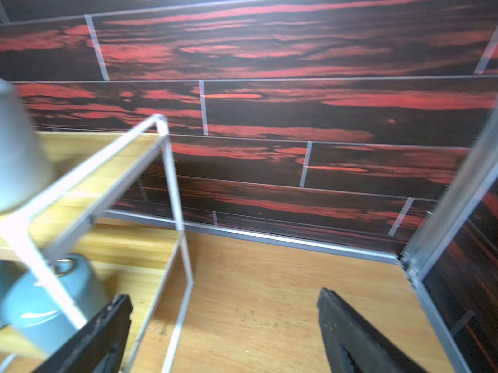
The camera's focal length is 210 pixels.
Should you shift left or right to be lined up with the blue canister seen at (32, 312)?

Left.

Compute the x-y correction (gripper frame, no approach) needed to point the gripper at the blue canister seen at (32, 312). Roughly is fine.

Left: 18 centimeters, down: 10 centimeters.

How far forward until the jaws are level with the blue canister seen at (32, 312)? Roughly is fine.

Approx. 6 centimeters.

